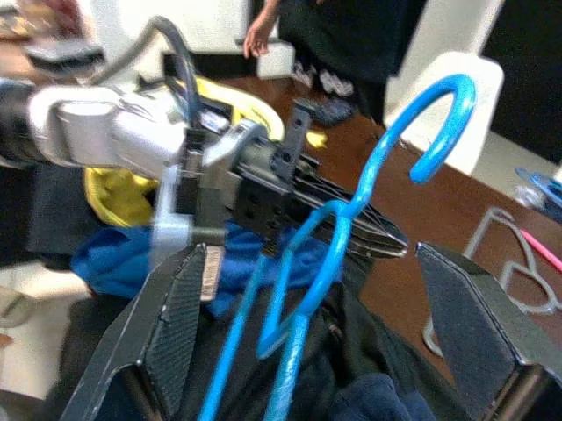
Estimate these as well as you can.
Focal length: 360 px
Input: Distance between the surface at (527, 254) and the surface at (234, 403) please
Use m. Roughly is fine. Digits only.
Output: 0.50
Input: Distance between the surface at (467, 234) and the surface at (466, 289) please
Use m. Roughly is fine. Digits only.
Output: 0.54
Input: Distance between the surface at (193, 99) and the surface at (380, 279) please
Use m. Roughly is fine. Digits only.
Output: 0.34
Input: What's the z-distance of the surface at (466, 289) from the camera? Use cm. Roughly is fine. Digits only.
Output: 8
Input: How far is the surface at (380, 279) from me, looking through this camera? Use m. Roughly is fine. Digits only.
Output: 0.46
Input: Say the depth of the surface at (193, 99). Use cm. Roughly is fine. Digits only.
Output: 23
